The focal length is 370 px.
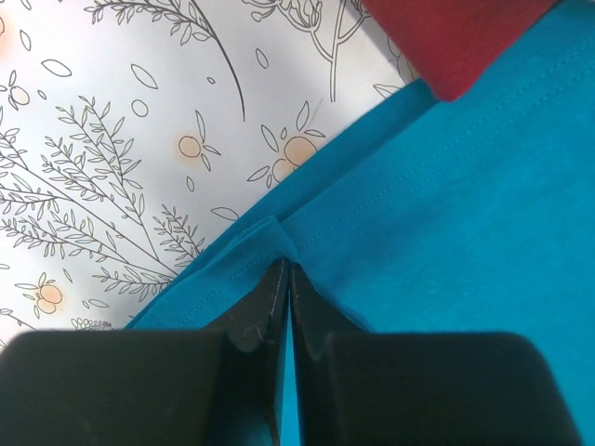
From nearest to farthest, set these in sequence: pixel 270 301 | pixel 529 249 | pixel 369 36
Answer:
1. pixel 270 301
2. pixel 369 36
3. pixel 529 249

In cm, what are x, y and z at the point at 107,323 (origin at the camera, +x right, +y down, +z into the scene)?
(-8.6, 4.6, 17.0)

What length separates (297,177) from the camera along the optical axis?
5.48 inches

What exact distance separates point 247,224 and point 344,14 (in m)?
0.082

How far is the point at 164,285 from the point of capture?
161 mm

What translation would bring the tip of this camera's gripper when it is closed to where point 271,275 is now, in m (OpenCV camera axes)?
(-0.005, -0.001, -0.025)

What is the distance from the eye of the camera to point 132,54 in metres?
0.128

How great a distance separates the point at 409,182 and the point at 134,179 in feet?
0.345

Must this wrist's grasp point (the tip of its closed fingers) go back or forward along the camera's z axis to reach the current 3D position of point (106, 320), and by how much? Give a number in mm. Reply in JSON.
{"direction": "forward", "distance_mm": 20}

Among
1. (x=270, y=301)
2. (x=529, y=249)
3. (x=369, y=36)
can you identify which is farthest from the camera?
(x=529, y=249)

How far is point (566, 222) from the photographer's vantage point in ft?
0.463

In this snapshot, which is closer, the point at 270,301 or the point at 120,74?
the point at 270,301

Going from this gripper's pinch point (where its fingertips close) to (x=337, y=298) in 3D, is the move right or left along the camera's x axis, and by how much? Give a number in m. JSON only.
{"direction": "right", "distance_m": 0.021}

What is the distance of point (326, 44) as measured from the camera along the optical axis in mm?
124

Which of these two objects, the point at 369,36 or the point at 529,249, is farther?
the point at 529,249

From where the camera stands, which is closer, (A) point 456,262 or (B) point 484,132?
(B) point 484,132

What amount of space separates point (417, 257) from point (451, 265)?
0.016m

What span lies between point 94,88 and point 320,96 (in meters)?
0.083

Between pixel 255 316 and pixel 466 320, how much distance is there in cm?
11.3

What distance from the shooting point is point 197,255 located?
155 mm

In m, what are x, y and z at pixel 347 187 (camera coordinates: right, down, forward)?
(0.021, -0.014, 0.132)

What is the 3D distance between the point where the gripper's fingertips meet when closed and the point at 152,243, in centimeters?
5.8

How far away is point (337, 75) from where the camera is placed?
5.01 inches

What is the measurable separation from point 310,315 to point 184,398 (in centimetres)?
6.2

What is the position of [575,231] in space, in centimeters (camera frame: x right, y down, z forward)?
(11.3, 0.2, 14.2)

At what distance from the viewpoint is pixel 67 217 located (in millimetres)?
152

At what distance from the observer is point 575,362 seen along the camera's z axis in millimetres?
166
